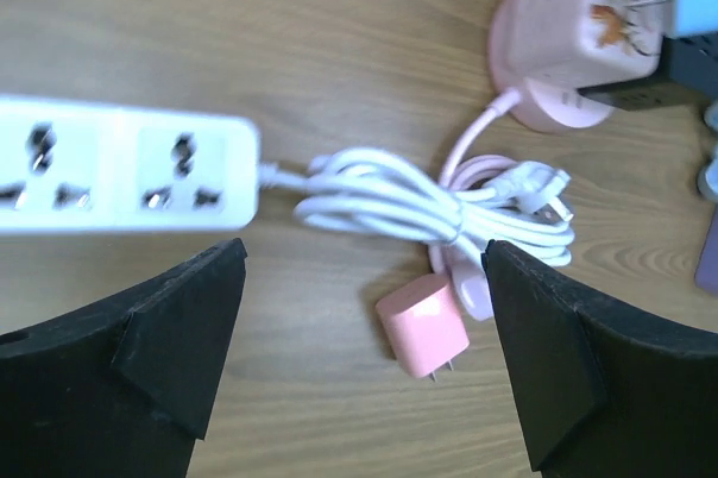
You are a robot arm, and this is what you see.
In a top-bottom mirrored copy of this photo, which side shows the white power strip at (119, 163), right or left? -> Left.
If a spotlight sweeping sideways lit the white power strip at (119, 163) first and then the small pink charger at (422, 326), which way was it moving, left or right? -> Right.
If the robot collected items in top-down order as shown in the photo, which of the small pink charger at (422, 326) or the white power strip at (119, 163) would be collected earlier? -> The white power strip.
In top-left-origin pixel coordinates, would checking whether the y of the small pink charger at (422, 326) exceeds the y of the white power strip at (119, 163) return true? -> Yes.
